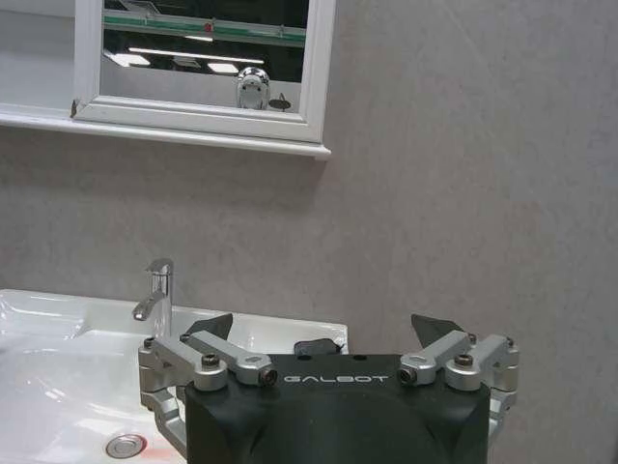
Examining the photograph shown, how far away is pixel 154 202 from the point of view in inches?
33.66

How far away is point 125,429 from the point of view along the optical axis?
721 mm

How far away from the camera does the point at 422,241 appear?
866 millimetres

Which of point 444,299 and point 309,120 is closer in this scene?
point 309,120

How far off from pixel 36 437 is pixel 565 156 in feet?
3.921

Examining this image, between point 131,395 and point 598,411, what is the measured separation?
1.073 meters

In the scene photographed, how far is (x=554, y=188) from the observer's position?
0.839 meters

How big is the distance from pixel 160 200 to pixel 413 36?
65.5cm

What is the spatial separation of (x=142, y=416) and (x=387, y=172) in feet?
2.341

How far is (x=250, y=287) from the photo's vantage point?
0.889 metres

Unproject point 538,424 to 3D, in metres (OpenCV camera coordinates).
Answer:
(0.579, 0.467, 0.922)

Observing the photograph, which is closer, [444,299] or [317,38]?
[317,38]

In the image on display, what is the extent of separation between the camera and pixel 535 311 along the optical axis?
2.892 feet

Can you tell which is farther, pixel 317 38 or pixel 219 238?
pixel 219 238

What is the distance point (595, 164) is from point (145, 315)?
99.6 centimetres

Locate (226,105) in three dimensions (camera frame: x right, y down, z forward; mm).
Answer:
(-155, -263, 772)

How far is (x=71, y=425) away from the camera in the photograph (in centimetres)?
71.3

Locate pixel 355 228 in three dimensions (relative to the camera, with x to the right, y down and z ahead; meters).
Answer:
(0.120, -0.014, 0.863)

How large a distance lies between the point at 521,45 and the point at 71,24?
3.173 feet

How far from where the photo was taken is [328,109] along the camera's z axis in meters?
0.820

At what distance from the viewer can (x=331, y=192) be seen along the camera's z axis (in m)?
0.849
